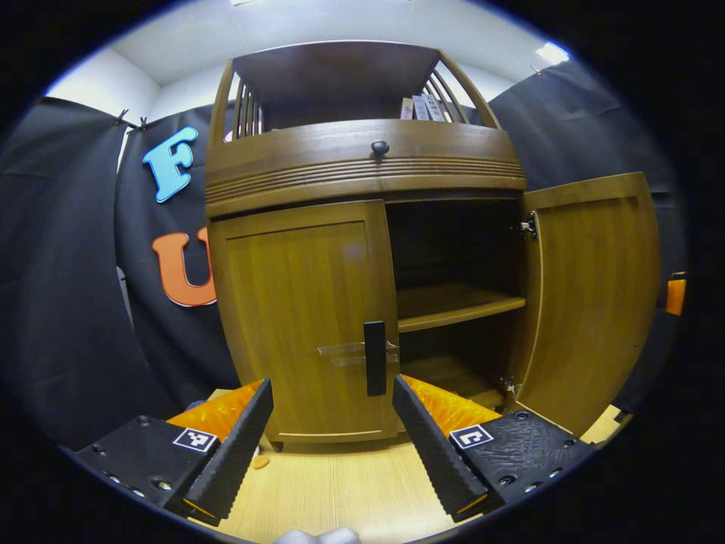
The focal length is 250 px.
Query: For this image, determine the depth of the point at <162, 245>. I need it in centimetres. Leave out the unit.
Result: 62.0
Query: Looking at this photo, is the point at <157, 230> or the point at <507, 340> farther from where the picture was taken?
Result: point at <157, 230>
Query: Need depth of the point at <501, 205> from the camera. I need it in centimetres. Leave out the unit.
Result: 39.7
